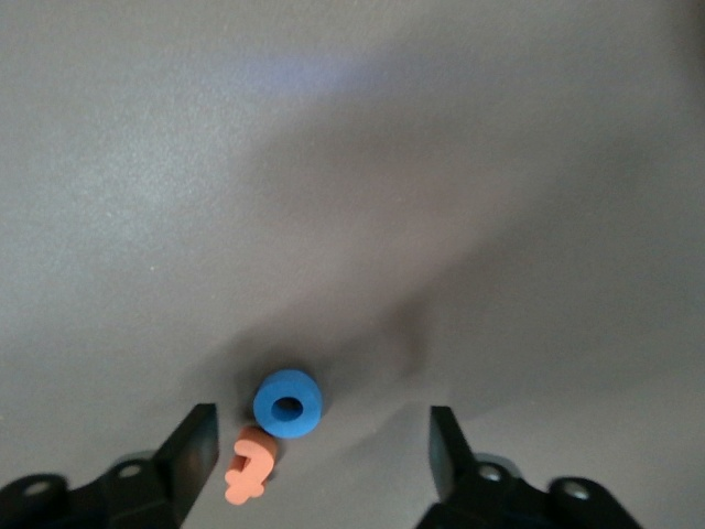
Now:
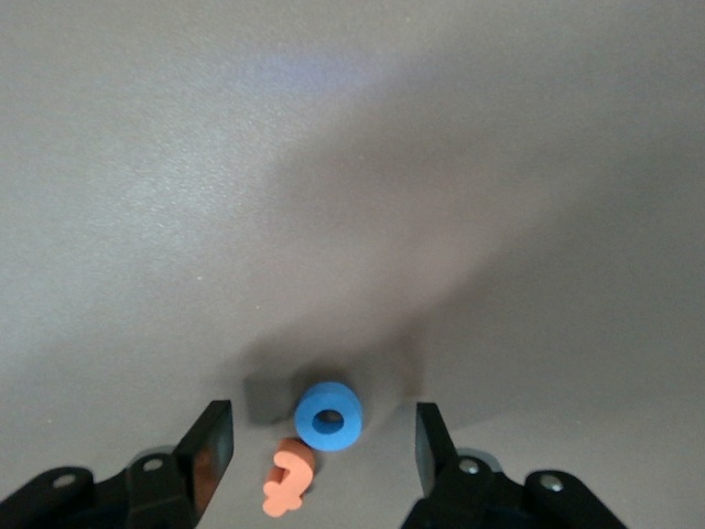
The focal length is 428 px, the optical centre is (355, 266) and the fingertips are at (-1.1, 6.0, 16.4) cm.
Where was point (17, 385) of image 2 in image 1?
out of view
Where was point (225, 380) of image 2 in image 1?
[183, 370]
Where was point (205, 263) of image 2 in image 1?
[157, 253]
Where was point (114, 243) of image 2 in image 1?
[60, 233]
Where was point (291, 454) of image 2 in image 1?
[251, 442]
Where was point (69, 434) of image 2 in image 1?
[23, 430]
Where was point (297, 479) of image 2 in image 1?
[259, 467]
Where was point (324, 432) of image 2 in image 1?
[283, 419]
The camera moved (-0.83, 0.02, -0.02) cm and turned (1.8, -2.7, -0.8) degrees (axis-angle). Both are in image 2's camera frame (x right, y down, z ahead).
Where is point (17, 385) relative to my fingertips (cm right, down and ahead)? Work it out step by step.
Match in image 1: out of view, so can't triangulate
Depth ≈ 16.6 cm
Right of the camera ≈ -13.3 cm
Down from the camera ≈ 4.7 cm
Offset = (right, down, depth) - fingertips = (-13.3, 4.7, 16.6) - (-1.1, 6.0, 16.4) = (-12.2, -1.3, 0.2) cm
Would the fingertips close on that exact spot? no
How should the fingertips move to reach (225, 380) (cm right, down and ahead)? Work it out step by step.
Match in image 1: (183, 370)
Lens distortion: small
With the camera's turn undone = (183, 370) rotated by (-1.8, 2.7, 0.8) degrees = (203, 380)
Disparity in x = 203 - 225 = -22 px
Pixels from centre = 203 - 355 = -152 px
Depth = (focal length · move right - pixels from centre · move ahead) / disparity = (428 · (-0.83) - (-152) · (-0.02)) / (-22) = (-355.24 - 3.04) / (-22) = -358.28 / (-22) = 16.3 cm
Right of the camera = (x - centre x) · depth / focal length = (225 - 355) · 16.3 / 428 = -5.0 cm
Down from the camera = (y - centre y) · depth / focal length = (380 - 266) · 16.3 / 428 = 4.3 cm
Offset = (right, down, depth) - fingertips = (-5.0, 4.3, 16.3) - (-1.1, 6.0, 16.4) = (-3.9, -1.7, -0.1) cm
Would the fingertips close on that exact spot? maybe
